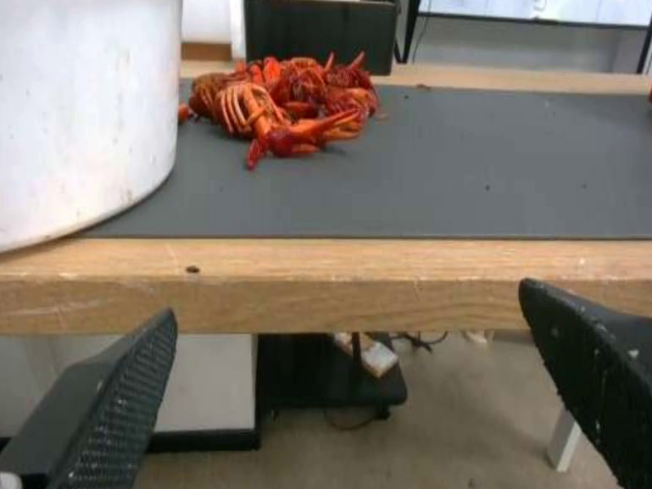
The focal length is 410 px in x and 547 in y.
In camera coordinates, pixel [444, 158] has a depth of 0.303 metres.
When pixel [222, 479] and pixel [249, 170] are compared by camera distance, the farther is pixel [222, 479].
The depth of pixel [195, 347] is 0.973 metres.
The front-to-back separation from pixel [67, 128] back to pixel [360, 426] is 1.003 metres.
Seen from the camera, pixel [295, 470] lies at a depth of 1.040 metres.
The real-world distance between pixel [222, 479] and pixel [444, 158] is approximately 0.926 metres.
